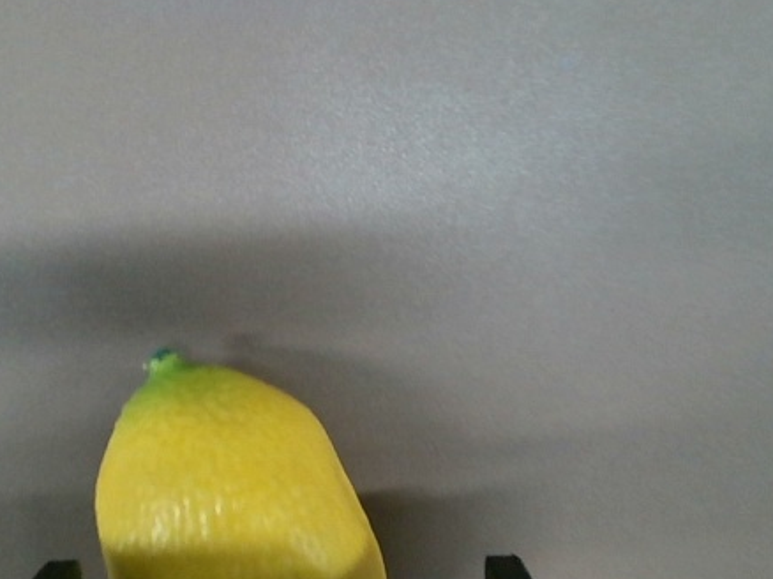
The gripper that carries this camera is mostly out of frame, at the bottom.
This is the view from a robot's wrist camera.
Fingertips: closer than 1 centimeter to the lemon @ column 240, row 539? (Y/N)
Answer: N
